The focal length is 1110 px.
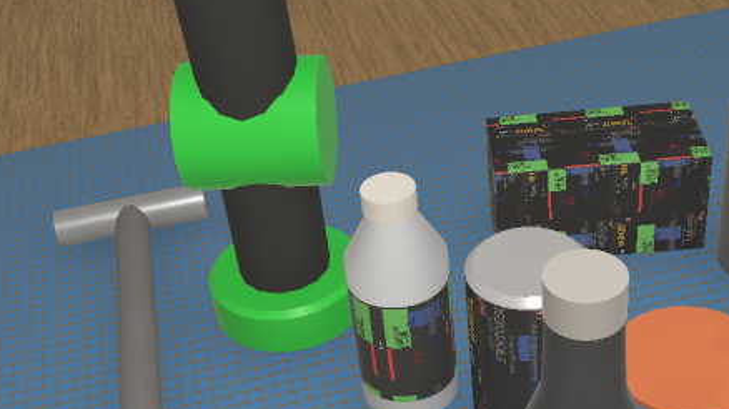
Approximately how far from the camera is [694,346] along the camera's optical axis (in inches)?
26.31

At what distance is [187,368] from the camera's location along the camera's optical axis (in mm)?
708

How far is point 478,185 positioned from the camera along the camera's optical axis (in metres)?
0.841

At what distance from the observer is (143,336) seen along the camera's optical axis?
70.1 centimetres

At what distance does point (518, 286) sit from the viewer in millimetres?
550

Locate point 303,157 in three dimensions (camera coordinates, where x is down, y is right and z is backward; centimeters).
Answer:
(-2.7, -3.4, -63.1)

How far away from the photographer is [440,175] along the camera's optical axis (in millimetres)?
857

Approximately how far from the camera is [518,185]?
2.365 feet

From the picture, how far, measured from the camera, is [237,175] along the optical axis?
646mm

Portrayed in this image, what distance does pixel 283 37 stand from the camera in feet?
2.014
